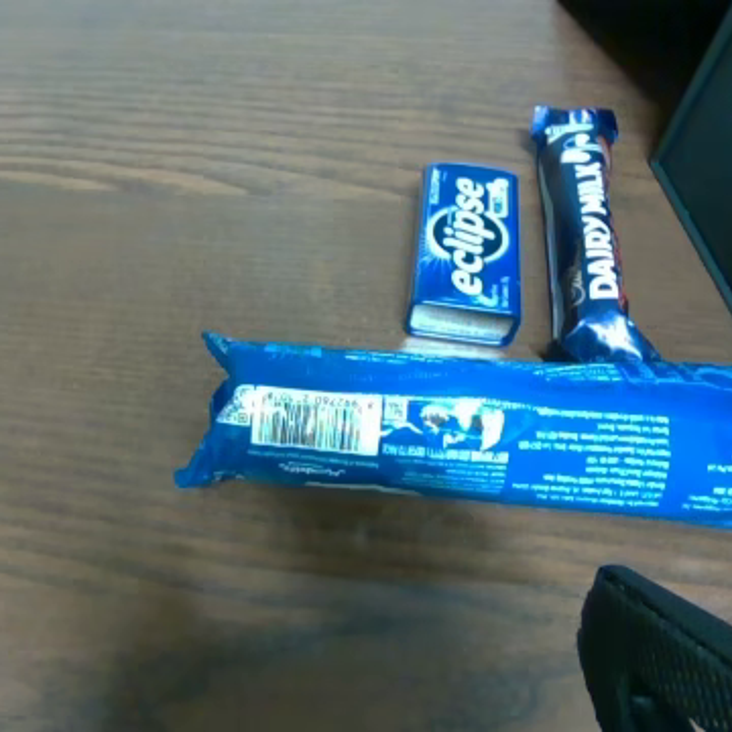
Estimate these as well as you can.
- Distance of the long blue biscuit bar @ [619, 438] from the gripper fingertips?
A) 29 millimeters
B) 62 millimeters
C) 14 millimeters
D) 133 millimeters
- D
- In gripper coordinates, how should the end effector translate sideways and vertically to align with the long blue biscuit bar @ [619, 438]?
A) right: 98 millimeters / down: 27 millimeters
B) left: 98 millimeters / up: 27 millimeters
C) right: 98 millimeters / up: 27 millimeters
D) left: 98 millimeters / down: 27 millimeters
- A
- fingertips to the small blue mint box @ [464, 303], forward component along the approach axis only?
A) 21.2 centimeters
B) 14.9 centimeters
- B
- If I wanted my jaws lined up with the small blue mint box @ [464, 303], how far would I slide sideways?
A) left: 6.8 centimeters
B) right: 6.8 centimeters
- B
